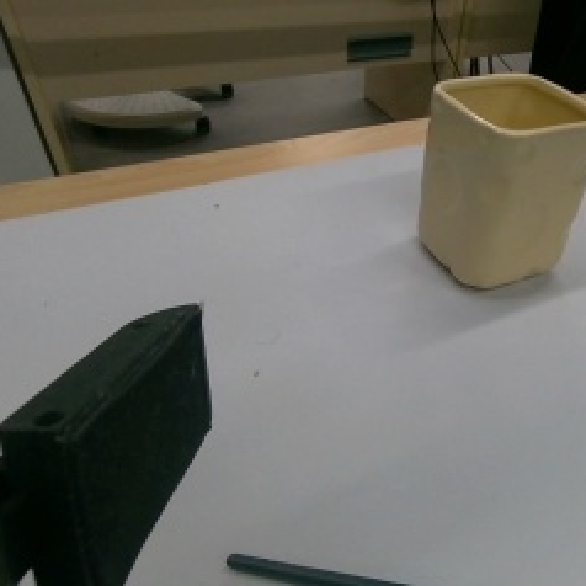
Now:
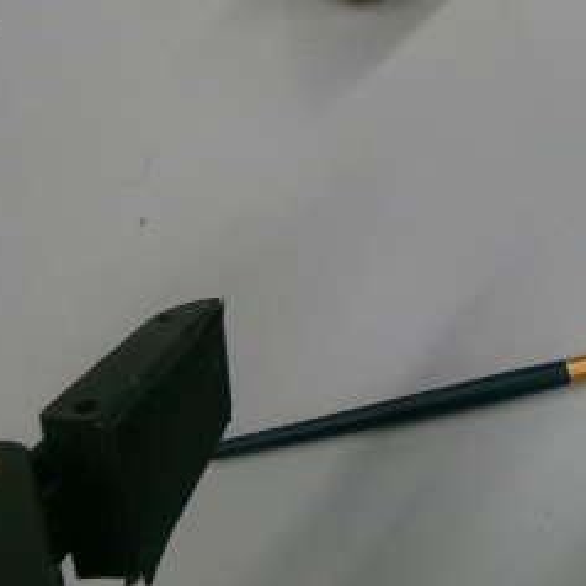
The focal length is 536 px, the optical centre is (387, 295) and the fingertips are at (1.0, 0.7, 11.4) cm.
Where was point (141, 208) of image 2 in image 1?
[260, 363]
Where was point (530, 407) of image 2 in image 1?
out of view
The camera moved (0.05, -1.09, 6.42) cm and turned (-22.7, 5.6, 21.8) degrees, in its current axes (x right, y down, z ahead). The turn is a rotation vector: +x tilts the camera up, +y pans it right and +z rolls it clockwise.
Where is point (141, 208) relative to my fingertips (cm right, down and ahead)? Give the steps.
Same point in image 1: (260, 363)
Lens distortion: small
Corrected for the turn = (260, 363) rotated by (22.7, -5.6, -21.8) degrees = (197, 206)
Disparity in x = 197 - 141 = 56 px
Pixels from centre = 197 - 387 = -190 px
Depth = (focal length * move right - pixels from centre * move ahead) / disparity = (536 * 0.05 - (-190) * 6.42) / 56 = (26.8 - (-1219.8)) / 56 = 1246.6 / 56 = 22.3 cm
Right of the camera = (x - centre x) * depth / focal length = (141 - 387) * 22.3 / 536 = -10.2 cm
Down from the camera = (y - centre y) * depth / focal length = (208 - 295) * 22.3 / 536 = -3.6 cm
From the fingertips = (right, down, depth) - fingertips = (-10.2, -3.6, 22.3) - (1.0, 0.7, 11.4) = (-11.2, -4.3, 10.9) cm
If I closed now, would that point be between the fingertips? no
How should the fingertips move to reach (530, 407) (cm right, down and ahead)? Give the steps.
Same point in image 1: out of view, so can't triangulate
Depth by eye ≈ 16.2 cm
Right of the camera = (x - centre x) * depth / focal length = (530 - 387) * 16.2 / 536 = 4.3 cm
Down from the camera = (y - centre y) * depth / focal length = (407 - 295) * 16.2 / 536 = 3.4 cm
From the fingertips = (right, down, depth) - fingertips = (4.3, 3.4, 16.2) - (1.0, 0.7, 11.4) = (3.3, 2.7, 4.8) cm
If I closed now, would that point be between the fingertips? no
